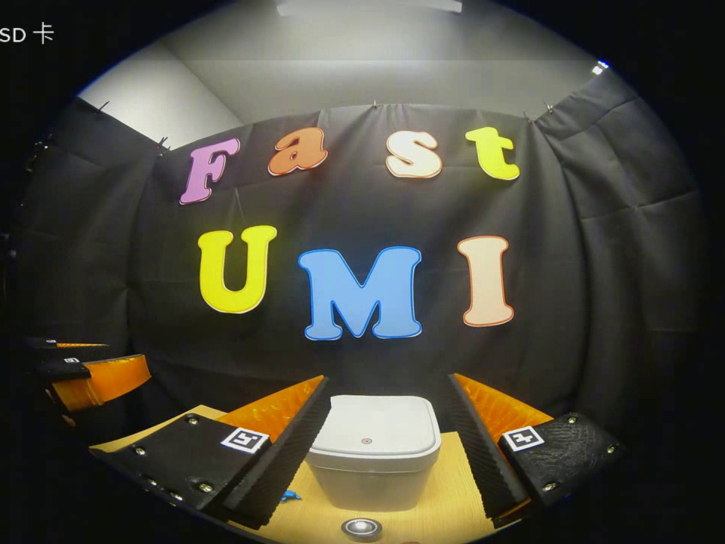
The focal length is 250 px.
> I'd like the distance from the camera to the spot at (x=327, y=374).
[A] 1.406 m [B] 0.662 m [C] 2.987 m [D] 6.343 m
B
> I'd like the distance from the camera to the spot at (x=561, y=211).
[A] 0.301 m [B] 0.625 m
B
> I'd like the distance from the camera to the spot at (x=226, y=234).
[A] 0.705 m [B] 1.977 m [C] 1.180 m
A
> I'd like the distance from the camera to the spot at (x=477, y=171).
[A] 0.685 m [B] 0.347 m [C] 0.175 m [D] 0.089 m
A
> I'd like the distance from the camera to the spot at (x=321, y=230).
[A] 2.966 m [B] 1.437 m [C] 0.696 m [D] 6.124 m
C
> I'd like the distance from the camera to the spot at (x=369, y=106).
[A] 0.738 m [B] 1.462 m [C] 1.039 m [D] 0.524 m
A
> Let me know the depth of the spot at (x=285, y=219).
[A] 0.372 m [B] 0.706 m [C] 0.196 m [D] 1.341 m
B
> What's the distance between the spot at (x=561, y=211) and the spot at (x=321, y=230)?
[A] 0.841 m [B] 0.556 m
A
